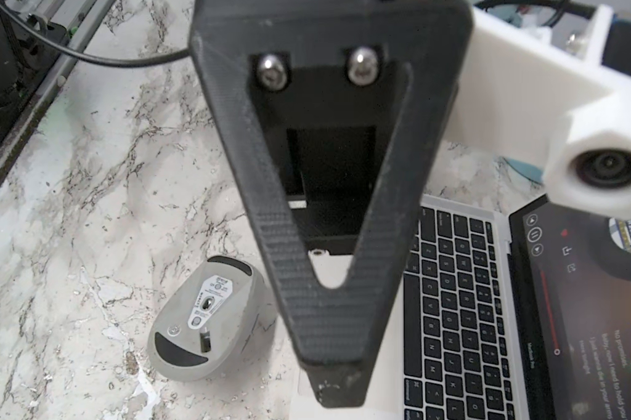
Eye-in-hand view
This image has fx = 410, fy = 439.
**Question:** If we keep only the pixel columns to the right of the wireless mouse receiver's center, is the laptop's center kept?
**Answer:** yes

**Question:** Pushing the wireless mouse receiver from its right side in the image, would it travel toward the middle or the edge of the photo?
**Answer:** the edge

**Question:** If you stood opposite the camera facing the lens, which side is the laptop on, right or left?
**Answer:** left

